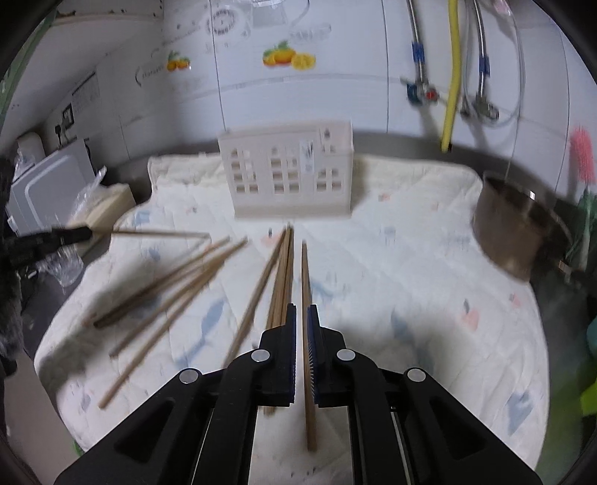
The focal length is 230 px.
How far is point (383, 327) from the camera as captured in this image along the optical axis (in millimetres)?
199

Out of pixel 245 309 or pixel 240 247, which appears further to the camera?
pixel 240 247

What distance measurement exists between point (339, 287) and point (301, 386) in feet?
0.380

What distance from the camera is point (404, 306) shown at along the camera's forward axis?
8.42 inches

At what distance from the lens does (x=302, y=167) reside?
0.303m

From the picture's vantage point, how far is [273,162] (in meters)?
0.300

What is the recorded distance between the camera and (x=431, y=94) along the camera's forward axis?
0.255 metres

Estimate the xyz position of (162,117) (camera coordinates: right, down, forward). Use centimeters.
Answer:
(-32.2, -32.5, 40.8)

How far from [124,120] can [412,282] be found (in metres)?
0.736

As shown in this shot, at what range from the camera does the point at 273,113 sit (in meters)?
0.392

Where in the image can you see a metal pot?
(522, 231)

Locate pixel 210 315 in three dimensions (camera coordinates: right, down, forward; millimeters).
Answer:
(-92, 65, 225)

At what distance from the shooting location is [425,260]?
262 millimetres

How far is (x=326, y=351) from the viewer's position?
0.267 feet

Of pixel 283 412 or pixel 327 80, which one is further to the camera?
pixel 327 80

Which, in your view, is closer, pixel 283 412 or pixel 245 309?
pixel 283 412

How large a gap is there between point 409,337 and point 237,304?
17.7cm

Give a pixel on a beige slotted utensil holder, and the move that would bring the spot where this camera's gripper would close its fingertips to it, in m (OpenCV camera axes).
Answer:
(287, 179), offset (-0.015, -0.142, 0.188)

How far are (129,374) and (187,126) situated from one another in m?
0.495
